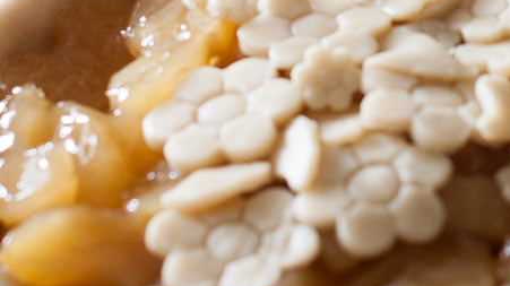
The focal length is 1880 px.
The flower-shaped dough cutout at (x=231, y=247) sits 565 millimetres from the camera.
